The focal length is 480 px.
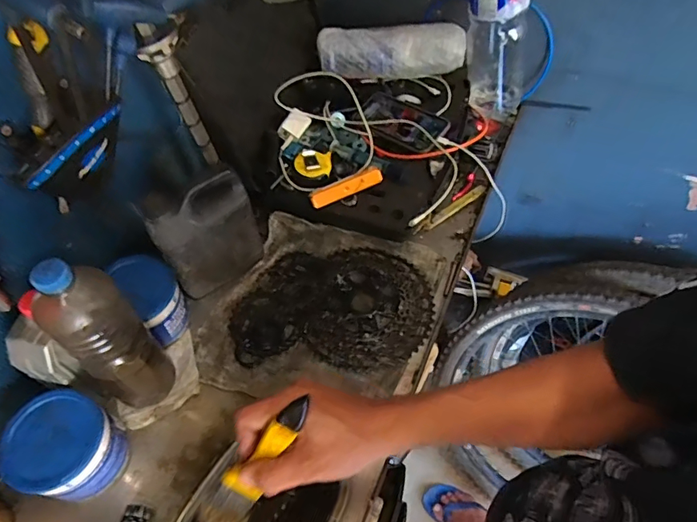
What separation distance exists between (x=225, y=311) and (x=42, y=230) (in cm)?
25.2

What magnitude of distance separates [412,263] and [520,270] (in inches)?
25.28

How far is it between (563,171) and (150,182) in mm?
780

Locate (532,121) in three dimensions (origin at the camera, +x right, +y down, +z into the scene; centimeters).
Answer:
(34.7, -26.4, 89.8)

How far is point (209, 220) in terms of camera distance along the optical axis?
0.604m

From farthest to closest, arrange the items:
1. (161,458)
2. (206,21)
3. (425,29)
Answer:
(425,29), (206,21), (161,458)

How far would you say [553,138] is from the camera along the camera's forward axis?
91.5 cm

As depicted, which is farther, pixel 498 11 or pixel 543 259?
pixel 543 259

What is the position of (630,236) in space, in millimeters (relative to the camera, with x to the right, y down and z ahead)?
(600, -52, 1013)

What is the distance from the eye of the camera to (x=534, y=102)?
85.8 centimetres

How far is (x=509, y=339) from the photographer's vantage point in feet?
3.873

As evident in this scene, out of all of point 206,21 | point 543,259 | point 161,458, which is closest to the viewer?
point 161,458

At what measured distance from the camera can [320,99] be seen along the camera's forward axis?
2.698 feet

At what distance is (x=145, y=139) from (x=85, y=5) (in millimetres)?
216

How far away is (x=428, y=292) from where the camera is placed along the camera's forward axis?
684mm

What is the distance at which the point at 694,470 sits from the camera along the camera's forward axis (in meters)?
0.248

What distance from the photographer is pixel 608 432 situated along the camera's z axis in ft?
1.261

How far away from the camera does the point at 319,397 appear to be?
15.24 inches

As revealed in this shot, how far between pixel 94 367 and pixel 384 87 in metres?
0.625

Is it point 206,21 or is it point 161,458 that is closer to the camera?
point 161,458

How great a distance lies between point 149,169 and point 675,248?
3.330 ft

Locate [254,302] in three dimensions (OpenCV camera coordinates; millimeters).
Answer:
(-136, 60, 689)

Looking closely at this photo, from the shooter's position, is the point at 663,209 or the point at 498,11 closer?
the point at 498,11
